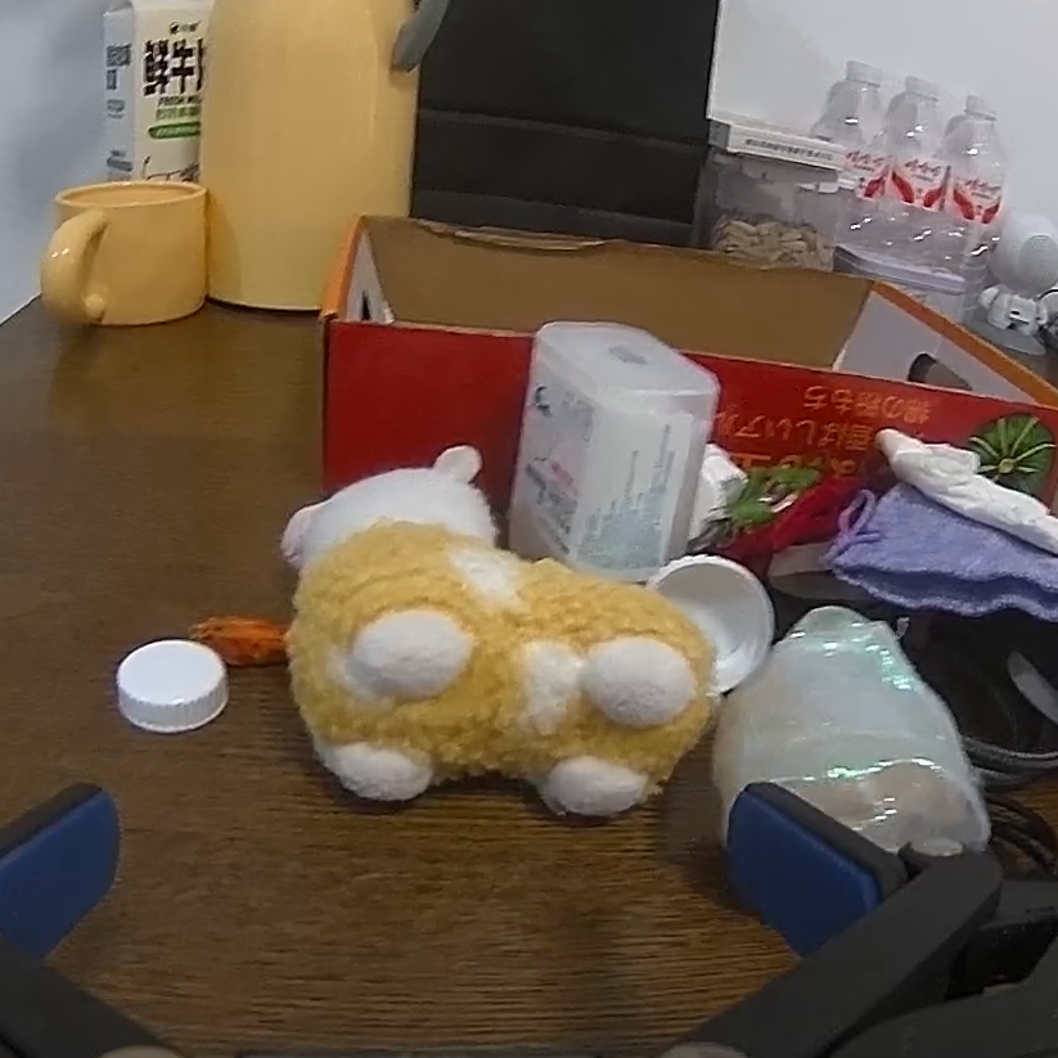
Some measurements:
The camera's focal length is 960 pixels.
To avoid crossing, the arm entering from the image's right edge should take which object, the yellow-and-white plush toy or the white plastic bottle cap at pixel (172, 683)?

The yellow-and-white plush toy

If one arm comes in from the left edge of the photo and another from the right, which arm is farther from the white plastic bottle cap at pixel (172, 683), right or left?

Right

